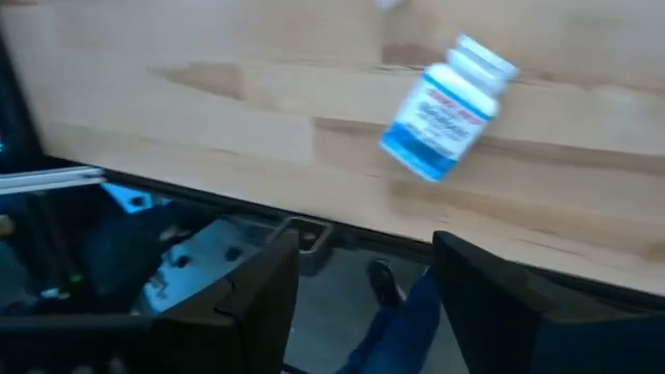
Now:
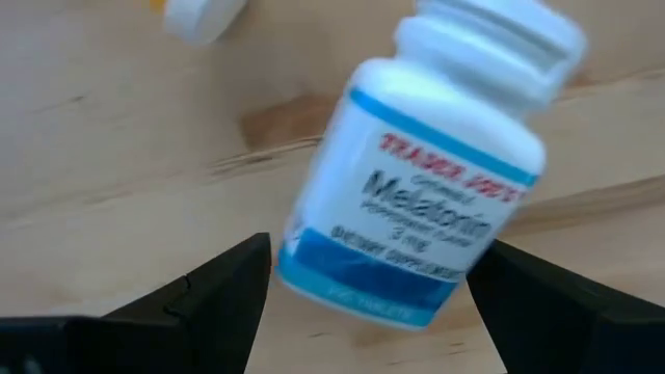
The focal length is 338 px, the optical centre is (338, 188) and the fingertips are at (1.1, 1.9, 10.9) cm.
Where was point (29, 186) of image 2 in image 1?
[289, 49]
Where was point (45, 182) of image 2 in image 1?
[296, 49]
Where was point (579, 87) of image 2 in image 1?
[541, 83]
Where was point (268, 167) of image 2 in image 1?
[387, 73]
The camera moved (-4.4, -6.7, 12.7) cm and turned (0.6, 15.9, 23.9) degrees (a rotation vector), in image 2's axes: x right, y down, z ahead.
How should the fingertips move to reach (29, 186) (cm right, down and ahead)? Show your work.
In image 1: (289, 49)
Lens distortion: small
With the camera's turn undone = (289, 49) rotated by (-0.6, -15.9, -23.9) degrees = (130, 94)
Parallax in x = 130 - 29 = 101 px
Pixels from centre = 130 - 338 = -208 px
Depth = (focal length * move right - pixels from centre * move ahead) / parallax = (338 * (-4.4) - (-208) * 12.7) / 101 = (-1487.2 - (-2641.6)) / 101 = 1154.4 / 101 = 11.4 cm
Right of the camera ≈ -10.6 cm
Down from the camera ≈ -0.1 cm
Offset = (right, down, depth) - fingertips = (-10.6, -0.1, 11.4) - (1.1, 1.9, 10.9) = (-11.7, -2.0, 0.5) cm
Between the fingers? no
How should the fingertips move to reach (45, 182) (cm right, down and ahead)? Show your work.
In image 1: (296, 49)
Lens distortion: small
With the camera's turn undone = (296, 49) rotated by (-0.6, -15.9, -23.9) degrees = (138, 91)
Parallax in x = 138 - 45 = 93 px
Pixels from centre = 138 - 338 = -200 px
Depth = (focal length * move right - pixels from centre * move ahead) / parallax = (338 * (-4.4) - (-200) * 12.7) / 93 = (-1487.2 - (-2540)) / 93 = 1052.8 / 93 = 11.3 cm
Right of the camera ≈ -10.0 cm
Down from the camera ≈ -0.2 cm
Offset = (right, down, depth) - fingertips = (-10.0, -0.2, 11.3) - (1.1, 1.9, 10.9) = (-11.1, -2.1, 0.4) cm
Between the fingers? no
